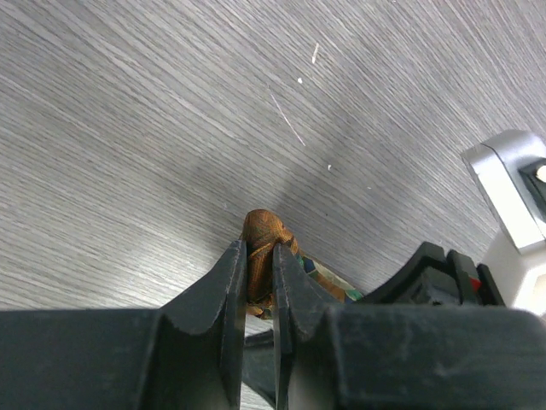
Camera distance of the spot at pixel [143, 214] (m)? 0.190 m.
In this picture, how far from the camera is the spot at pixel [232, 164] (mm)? 204 mm.
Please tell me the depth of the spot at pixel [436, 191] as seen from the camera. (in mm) 279 mm.
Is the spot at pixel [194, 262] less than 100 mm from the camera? No.
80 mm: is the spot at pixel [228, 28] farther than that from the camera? Yes.
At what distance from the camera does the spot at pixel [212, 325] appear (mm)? 66 mm.
